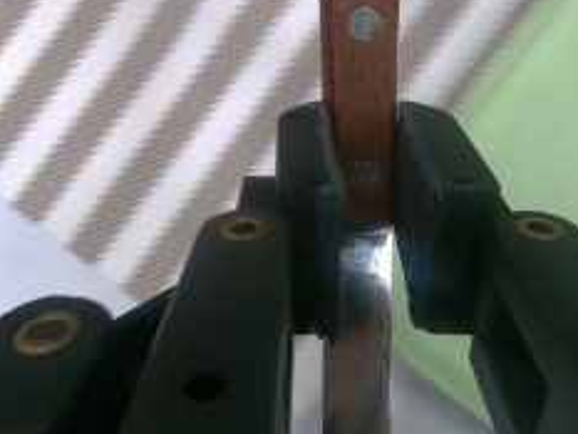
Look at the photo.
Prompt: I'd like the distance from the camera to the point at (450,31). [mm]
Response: 164

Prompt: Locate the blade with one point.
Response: (353,360)

